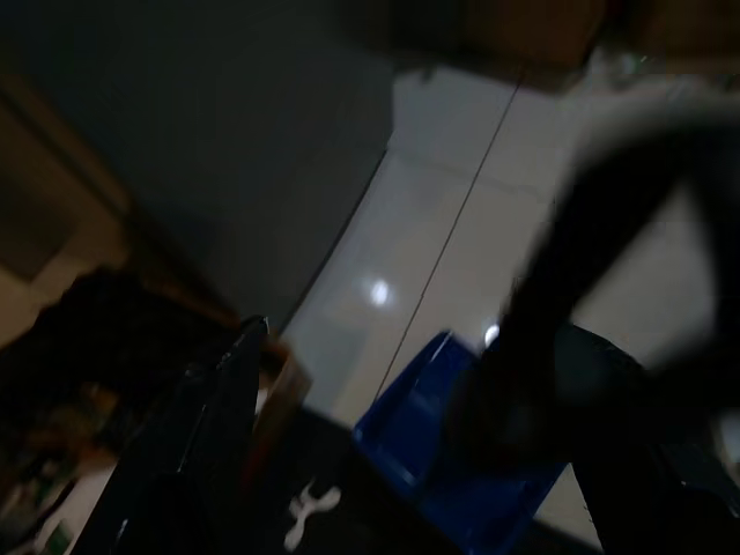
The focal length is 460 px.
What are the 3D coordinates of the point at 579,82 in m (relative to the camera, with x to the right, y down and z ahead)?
(0.463, -0.431, 1.005)

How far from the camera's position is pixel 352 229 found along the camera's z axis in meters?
0.91

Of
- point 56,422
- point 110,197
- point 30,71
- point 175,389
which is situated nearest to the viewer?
point 175,389

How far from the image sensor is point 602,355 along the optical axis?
0.287 feet

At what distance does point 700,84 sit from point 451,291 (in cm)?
71.9

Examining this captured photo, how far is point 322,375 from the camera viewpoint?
79.7 cm

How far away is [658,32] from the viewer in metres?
0.95

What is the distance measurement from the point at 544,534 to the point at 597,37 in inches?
36.91

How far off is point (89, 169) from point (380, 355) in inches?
21.53

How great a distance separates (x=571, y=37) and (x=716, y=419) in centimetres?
102.9

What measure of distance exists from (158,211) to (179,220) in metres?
0.03

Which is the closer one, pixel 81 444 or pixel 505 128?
pixel 81 444

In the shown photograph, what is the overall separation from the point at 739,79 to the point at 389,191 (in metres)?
0.78

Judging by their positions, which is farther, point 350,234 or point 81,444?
point 350,234

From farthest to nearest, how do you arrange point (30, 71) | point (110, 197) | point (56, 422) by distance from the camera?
point (56, 422) > point (110, 197) > point (30, 71)

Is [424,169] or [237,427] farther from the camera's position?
[424,169]

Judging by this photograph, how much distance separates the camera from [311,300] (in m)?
0.85

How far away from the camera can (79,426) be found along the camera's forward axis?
1.800 ft

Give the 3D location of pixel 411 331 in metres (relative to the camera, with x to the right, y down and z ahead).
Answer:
(0.075, 0.091, 0.817)

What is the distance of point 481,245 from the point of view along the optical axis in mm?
869

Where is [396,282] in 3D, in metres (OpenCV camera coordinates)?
(0.051, 0.006, 0.855)

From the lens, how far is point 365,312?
83.7 centimetres

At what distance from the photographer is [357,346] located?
814mm
